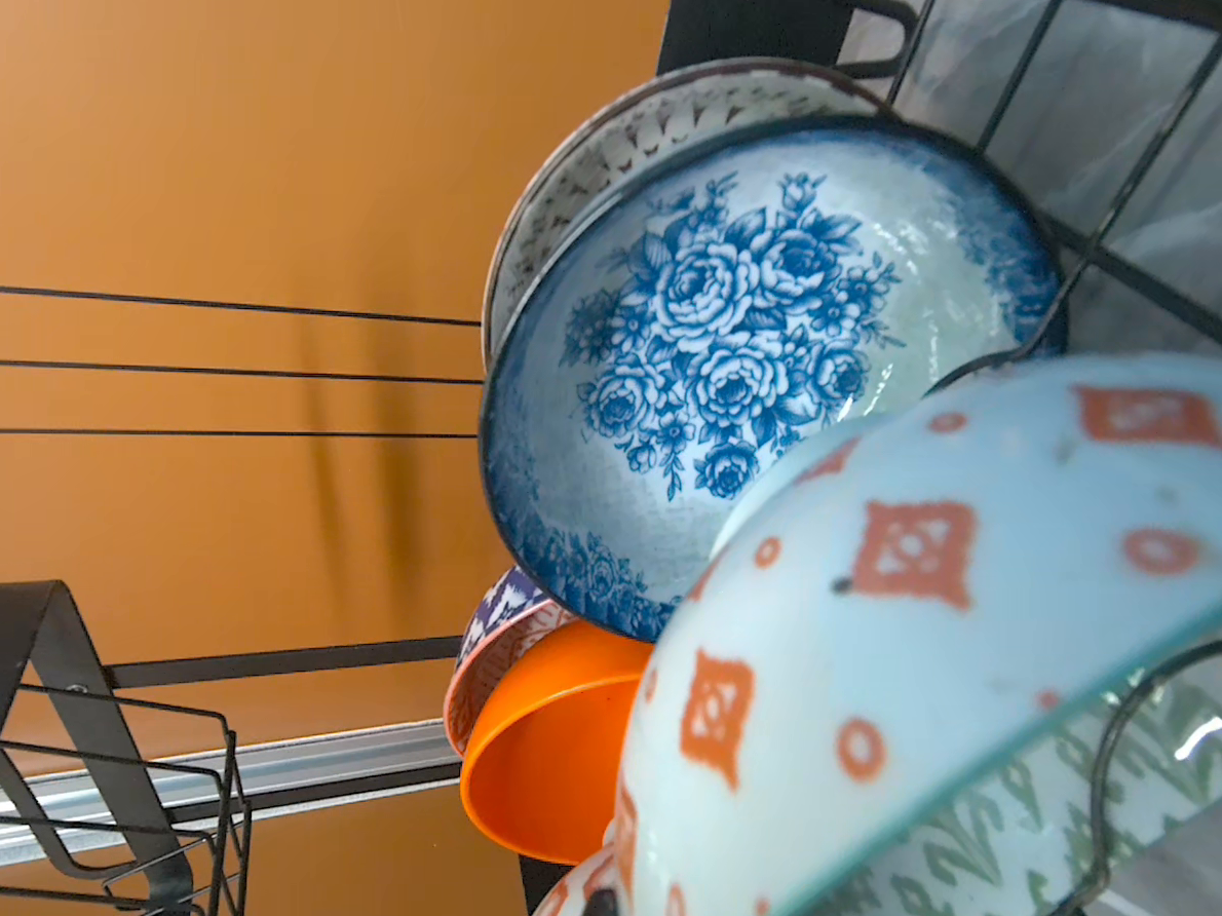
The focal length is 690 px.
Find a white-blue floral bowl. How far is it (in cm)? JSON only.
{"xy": [770, 288], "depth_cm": 16.9}
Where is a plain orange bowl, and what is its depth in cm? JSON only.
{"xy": [538, 780], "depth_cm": 23.9}
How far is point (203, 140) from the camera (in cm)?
27.1
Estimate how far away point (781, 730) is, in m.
0.062
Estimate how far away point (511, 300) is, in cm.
14.5
